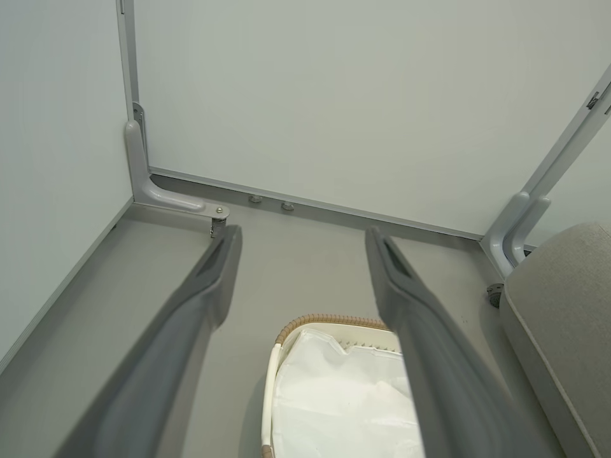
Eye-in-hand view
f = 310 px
Point (325, 359) lies at roughly 493 mm from the camera.
The estimated depth of point (403, 193) from the camera is 802 mm.
Point (361, 312) is at a depth of 677 mm.
The 3D distance between point (551, 319) and point (361, 312) comes to 338 mm.
